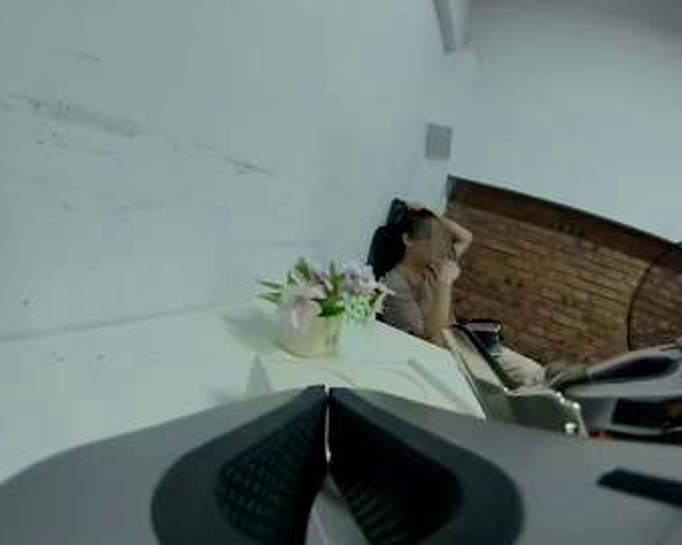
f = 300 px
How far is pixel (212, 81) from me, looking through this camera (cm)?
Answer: I'd say 40.7 centimeters.
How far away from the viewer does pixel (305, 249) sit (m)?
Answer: Approximately 0.866 meters.
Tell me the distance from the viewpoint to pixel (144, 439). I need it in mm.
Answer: Maybe 62 millimeters.
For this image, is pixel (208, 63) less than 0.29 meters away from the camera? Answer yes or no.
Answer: No.
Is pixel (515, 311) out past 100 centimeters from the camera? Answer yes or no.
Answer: Yes.
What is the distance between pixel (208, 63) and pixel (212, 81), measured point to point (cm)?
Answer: I get 3.0 centimeters.
